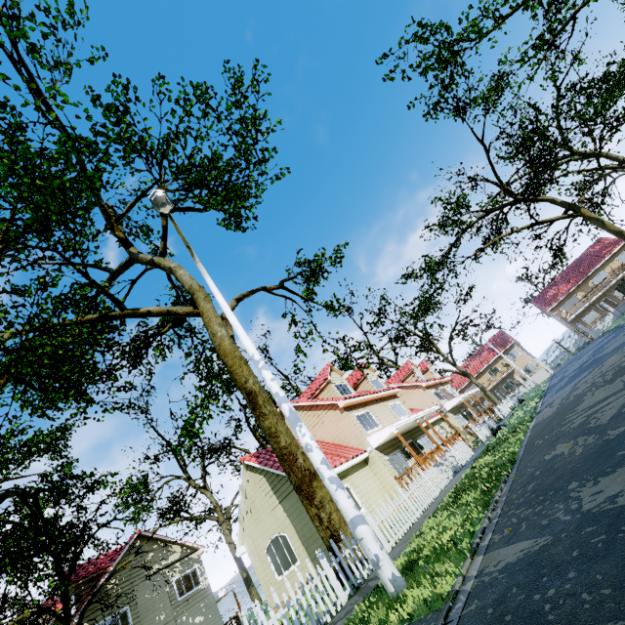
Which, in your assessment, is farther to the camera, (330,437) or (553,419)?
(330,437)

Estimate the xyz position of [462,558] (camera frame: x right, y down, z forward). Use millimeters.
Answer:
(2138, 3503, 4457)

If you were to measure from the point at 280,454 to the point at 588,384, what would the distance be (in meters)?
10.8

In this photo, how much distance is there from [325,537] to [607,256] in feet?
186

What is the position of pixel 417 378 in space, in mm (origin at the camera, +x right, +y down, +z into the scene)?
(10823, 6796, 32219)

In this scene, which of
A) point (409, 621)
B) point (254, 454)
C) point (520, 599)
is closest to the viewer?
point (520, 599)

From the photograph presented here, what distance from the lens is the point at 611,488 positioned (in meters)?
3.20

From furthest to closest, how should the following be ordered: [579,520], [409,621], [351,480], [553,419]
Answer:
[351,480]
[553,419]
[409,621]
[579,520]

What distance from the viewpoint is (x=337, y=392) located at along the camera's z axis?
20.5 m

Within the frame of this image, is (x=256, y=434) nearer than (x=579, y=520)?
No

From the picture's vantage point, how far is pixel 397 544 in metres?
8.84

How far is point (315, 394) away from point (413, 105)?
74.1 feet

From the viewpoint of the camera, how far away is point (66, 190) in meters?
12.5

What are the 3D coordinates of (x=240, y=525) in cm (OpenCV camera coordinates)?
(-383, 1137, 1666)

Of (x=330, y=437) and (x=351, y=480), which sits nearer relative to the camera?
(x=351, y=480)

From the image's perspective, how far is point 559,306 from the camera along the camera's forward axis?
158 feet

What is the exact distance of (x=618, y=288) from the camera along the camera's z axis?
36188mm

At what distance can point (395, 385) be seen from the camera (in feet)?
108

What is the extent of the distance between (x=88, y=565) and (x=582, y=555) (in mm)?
30537

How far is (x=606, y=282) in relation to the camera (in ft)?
148

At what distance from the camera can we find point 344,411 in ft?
63.6

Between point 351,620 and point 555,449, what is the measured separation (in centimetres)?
494

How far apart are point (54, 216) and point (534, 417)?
69.6 ft
